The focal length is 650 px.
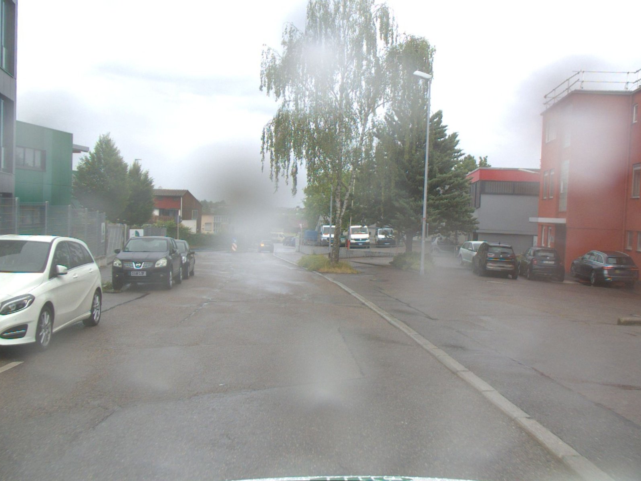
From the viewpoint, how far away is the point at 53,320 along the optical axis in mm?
9367

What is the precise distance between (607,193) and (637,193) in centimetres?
144

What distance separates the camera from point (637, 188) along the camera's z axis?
34.2m

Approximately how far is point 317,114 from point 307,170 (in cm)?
380

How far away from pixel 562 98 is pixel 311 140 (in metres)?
20.9

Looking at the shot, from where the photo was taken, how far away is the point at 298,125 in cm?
3175

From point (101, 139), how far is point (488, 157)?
4710 cm

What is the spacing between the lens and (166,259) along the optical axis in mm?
20140

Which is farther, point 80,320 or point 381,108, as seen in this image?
point 381,108

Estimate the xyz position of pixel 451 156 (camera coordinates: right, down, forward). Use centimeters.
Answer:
(708, -433, 3476)

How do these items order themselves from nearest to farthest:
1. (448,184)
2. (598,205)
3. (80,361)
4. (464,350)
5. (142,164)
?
(80,361)
(464,350)
(448,184)
(598,205)
(142,164)

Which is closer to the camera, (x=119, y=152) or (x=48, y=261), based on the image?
(x=48, y=261)

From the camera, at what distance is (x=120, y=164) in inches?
1976

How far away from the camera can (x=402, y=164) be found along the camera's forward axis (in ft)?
110

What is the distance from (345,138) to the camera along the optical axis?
1241 inches

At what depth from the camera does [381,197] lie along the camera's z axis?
3336cm

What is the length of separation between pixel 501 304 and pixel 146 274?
410 inches

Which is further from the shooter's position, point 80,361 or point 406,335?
point 406,335

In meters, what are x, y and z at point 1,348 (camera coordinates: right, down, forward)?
(-4.12, 1.33, 8.39)

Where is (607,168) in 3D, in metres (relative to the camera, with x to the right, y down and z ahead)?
(15.54, -3.71, 34.75)

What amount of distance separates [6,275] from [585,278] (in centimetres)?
2949

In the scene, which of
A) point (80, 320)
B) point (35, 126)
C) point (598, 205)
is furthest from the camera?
point (35, 126)

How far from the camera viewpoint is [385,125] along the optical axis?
32.7 meters
